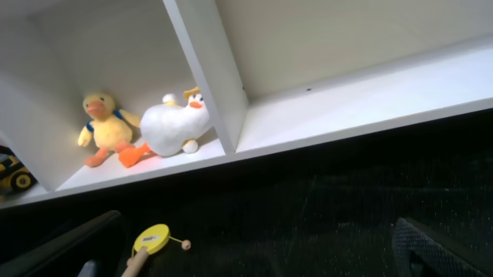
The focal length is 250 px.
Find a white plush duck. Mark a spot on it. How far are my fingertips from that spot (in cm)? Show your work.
Where the fingertips would meet: at (245, 218), depth ≈ 9.9 cm
White plush duck: at (173, 124), depth ≈ 34.2 cm
Forward = object depth - fingertip depth = 34.2 - 9.9 = 24.3 cm
Right of the fingertips ≈ -9.7 cm
Down from the fingertips ≈ -5.3 cm
Straight-line distance = √(forward² + right² + down²) = √(24.3² + (-9.7)² + (-5.3)²) = 26.7 cm
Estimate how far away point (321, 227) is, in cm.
29.2
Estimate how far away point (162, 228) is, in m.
0.36
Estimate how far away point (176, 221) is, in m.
0.38
